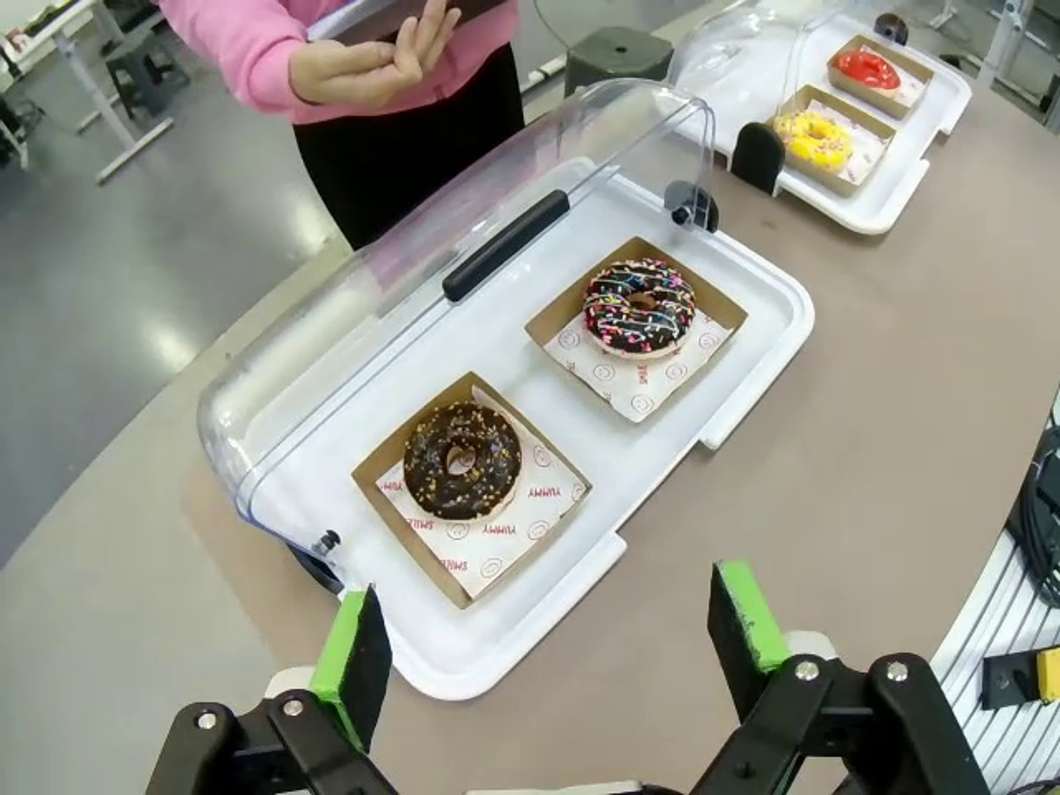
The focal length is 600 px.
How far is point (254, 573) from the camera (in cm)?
46.7
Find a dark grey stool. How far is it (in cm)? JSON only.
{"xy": [144, 70], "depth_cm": 235.3}
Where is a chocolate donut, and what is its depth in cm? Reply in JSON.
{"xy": [461, 429], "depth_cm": 46.1}
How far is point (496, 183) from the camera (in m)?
0.367
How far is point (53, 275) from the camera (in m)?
2.015
